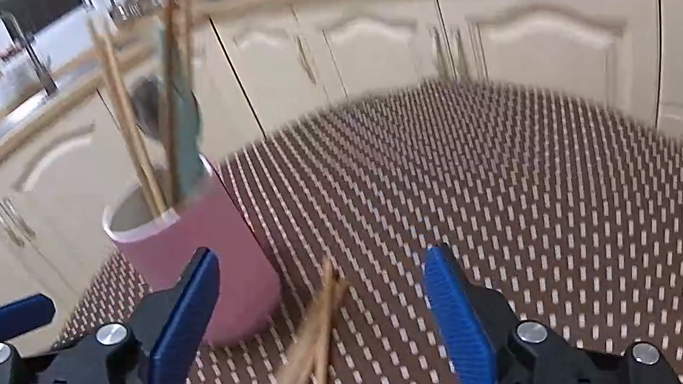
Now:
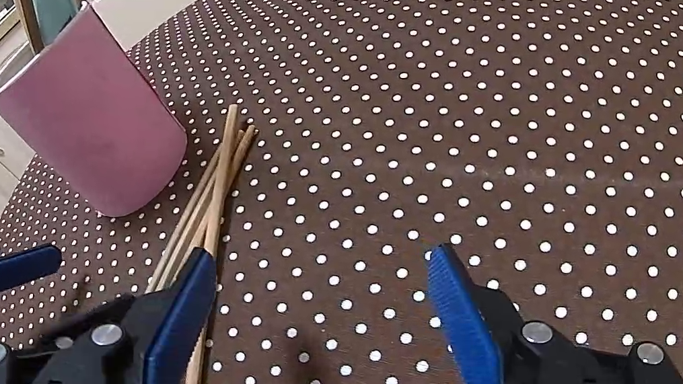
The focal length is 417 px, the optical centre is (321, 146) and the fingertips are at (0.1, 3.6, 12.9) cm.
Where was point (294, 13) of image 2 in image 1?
[368, 171]
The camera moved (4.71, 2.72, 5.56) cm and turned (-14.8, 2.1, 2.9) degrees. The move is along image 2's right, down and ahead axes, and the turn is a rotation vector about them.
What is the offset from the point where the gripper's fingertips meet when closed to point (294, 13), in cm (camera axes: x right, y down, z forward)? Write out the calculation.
In image 1: (368, 171)
Lens distortion: small
Corrected for the turn = (368, 171) rotated by (14.8, -2.1, -2.9) degrees = (352, 60)
Shift in x = 352 - 294 = 58 px
Pixels from centre = 352 - 321 = 31 px
Depth = (focal length * move right - pixels from centre * move ahead) / shift = (417 * 4.71 - 31 * 5.56) / 58 = (1964.07 - 172.36) / 58 = 1791.71 / 58 = 30.9 cm
Right of the camera ~ -2.1 cm
Down from the camera ~ -10.3 cm
Offset = (right, down, depth) - fingertips = (-2.1, -10.3, 30.9) - (0.1, 3.6, 12.9) = (-2.2, -13.9, 18.0) cm
Between the fingers? no
